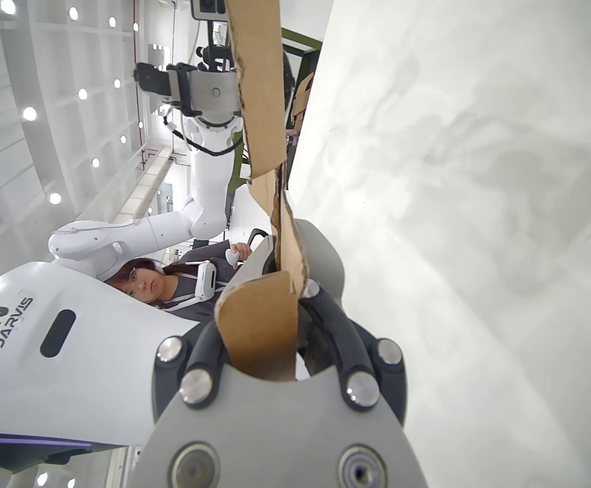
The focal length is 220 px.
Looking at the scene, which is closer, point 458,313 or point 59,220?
point 458,313

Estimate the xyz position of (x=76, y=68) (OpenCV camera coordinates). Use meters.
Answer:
(-4.263, -3.392, 4.062)

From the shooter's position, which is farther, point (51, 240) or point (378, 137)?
point (51, 240)

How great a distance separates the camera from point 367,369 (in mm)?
61

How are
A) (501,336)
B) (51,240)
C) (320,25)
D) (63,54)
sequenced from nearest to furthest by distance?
(501,336) < (51,240) < (320,25) < (63,54)

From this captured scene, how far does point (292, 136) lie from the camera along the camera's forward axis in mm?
1070

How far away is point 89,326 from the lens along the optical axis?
0.316 metres

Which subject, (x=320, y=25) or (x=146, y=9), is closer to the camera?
(x=320, y=25)

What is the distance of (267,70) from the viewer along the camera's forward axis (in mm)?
72

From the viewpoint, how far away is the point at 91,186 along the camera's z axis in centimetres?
487.6

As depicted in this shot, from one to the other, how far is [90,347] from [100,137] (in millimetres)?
6661

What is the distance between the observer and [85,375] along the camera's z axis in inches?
11.07

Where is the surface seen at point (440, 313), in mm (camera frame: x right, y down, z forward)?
(166, 85, 225)

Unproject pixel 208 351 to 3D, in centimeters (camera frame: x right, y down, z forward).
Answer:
(-2.4, 3.6, 6.7)

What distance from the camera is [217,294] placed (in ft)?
2.854

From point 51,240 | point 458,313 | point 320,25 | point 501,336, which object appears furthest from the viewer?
point 320,25

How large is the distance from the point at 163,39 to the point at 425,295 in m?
7.930

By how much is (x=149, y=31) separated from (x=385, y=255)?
8.053 m

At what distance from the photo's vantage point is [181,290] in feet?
2.719

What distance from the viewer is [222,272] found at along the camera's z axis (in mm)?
926

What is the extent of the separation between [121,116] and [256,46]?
24.575ft

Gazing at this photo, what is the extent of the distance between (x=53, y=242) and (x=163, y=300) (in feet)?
1.424

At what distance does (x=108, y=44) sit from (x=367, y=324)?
7639 mm
